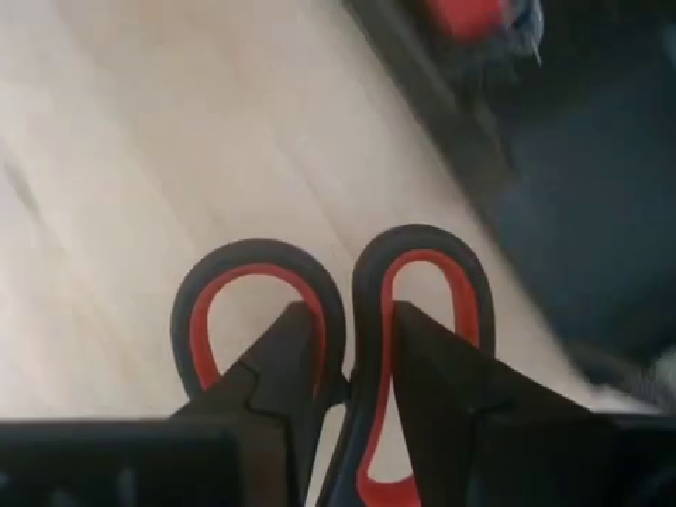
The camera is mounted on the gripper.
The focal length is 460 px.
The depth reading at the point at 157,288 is 17.3 cm.
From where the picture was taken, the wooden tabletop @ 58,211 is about 17.3 cm away.
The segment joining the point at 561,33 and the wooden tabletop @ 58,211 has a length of 20.1 cm.
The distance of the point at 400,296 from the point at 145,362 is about 10.1 cm.
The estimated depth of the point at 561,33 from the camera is 17.0 cm.
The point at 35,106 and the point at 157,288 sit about 8.9 cm from each other.
